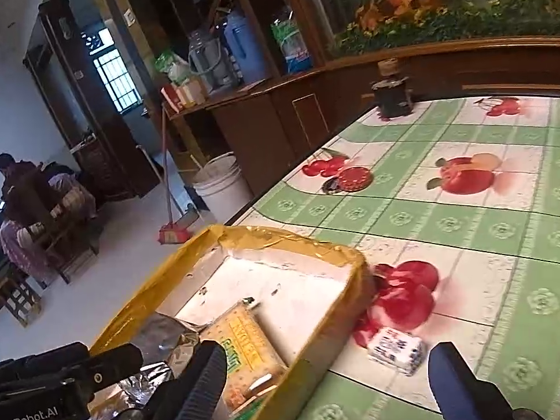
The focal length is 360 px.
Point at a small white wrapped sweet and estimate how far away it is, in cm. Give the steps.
Pixel: (397, 350)
Edges: (389, 366), (404, 333)
Apparent span = √((404 − 389)² + (366 − 333)²) = 36 px
Physical span ≈ 2.2 cm
Distance = focal length × physical span / apparent span = 360 × 2.2 / 36 = 22.0 cm
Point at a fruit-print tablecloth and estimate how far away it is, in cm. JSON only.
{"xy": [518, 214], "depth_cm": 27.4}
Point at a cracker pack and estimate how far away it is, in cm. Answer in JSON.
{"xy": [246, 353], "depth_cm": 23.3}
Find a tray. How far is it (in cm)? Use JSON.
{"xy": [281, 234], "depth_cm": 30.3}
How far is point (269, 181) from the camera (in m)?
1.716
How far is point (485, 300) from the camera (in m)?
0.225
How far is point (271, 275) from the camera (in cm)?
32.0
